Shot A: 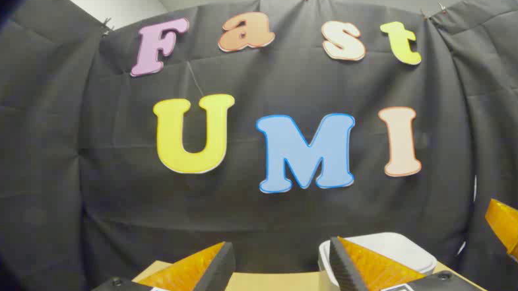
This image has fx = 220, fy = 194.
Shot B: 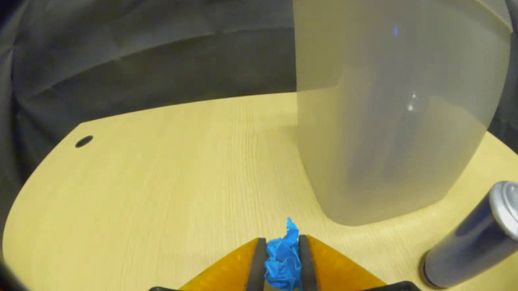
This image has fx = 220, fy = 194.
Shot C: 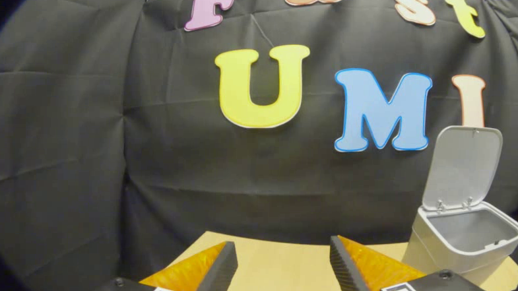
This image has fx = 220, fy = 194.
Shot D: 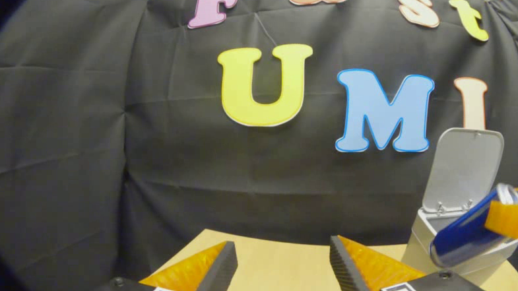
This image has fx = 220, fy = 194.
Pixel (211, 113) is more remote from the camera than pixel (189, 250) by one hundred seventy-two millimetres.
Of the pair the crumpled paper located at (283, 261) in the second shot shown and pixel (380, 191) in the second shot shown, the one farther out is pixel (380, 191) in the second shot shown.
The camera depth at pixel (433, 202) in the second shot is one hundred ninety-three millimetres.
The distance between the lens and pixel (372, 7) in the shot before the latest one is six hundred ten millimetres.
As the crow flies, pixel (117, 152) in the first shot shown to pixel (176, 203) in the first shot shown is four hundred eleven millimetres.
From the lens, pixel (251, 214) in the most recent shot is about eight hundred forty-two millimetres away.
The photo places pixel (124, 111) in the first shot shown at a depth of eight hundred eighty-eight millimetres.
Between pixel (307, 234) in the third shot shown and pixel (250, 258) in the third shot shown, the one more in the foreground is pixel (250, 258) in the third shot shown.
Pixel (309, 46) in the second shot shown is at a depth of one hundred eighty-five millimetres.
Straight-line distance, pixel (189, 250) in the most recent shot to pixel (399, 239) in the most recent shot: eight hundred sixty-four millimetres.
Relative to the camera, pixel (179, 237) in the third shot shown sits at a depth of nine hundred fifty-six millimetres.
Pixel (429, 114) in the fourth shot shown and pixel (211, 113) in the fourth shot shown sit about eight hundred sixty-seven millimetres from each other.
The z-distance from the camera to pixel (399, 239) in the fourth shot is six hundred eighty-five millimetres.
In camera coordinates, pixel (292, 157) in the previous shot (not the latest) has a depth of seven hundred seventy-three millimetres.
